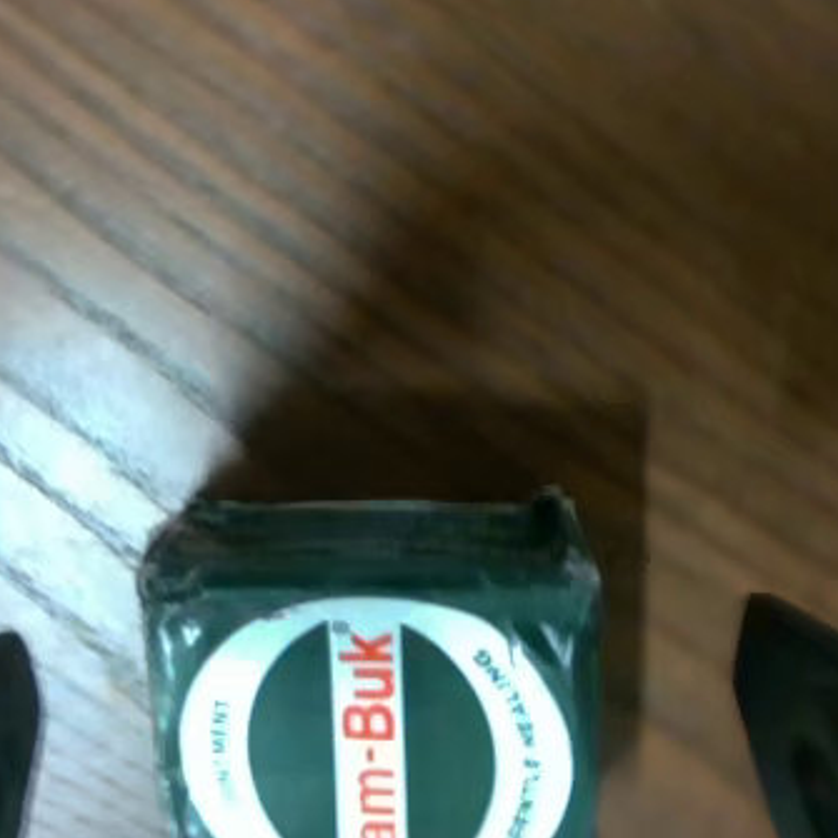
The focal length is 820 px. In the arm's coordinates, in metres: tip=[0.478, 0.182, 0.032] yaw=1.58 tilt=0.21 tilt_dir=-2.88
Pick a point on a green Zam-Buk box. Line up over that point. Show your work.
Green Zam-Buk box: at (373, 629)
Where the gripper would land: (367, 628)
Gap right in the image ≈ 0.001 m
Gap up in the image ≈ 0.000 m
Image right, in the arm's axes = (cos(yaw), sin(yaw)) = (cos(1.58), sin(1.58)) = (-0.009, 1.000)
Image up, in the arm's axes = (-sin(yaw), cos(yaw)) = (-1.000, -0.009)
Move = gap right × image right + gap up × image up = 0.001 × (-0.009, 1.000) + 0.000 × (-1.000, -0.009) = (0.000, 0.001) m
Target = tip + move = (0.478, 0.182) + (0.000, 0.001) = (0.478, 0.183) m
Distance to move = √(0.000² + 0.001²) = 0.001 m
Lined up before the move (within 0.02 m)? 0.001 < 0.02, so yes
